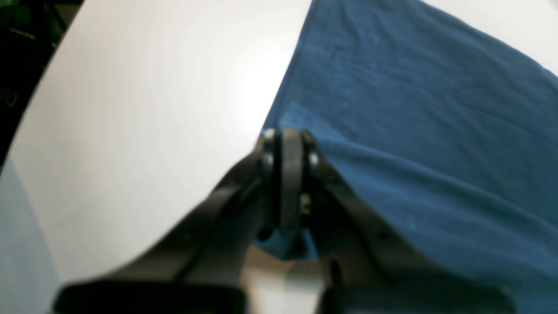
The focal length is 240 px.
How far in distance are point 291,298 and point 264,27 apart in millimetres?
266

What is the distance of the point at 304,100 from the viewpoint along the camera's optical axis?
0.776 feet

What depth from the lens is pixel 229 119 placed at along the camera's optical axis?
22.9 centimetres

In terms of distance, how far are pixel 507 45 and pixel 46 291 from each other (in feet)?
1.72

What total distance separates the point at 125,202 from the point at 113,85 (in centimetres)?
11.1

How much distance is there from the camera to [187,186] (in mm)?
217

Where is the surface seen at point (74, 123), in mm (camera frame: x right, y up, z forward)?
(-193, 33, 216)

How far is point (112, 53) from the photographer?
22.8 cm

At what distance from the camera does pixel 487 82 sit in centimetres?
25.8

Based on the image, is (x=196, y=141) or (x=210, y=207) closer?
(x=210, y=207)

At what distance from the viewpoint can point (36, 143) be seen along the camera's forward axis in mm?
210

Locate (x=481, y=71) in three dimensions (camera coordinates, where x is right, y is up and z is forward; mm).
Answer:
(218, 98, 259)

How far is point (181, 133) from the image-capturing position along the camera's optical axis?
8.78 inches

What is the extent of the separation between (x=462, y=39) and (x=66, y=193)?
0.43 metres

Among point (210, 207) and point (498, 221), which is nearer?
point (210, 207)

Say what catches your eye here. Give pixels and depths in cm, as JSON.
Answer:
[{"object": "tabletop", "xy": [153, 108], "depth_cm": 22.4}, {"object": "cloth", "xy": [414, 131], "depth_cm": 24.3}]

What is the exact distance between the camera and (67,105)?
217mm
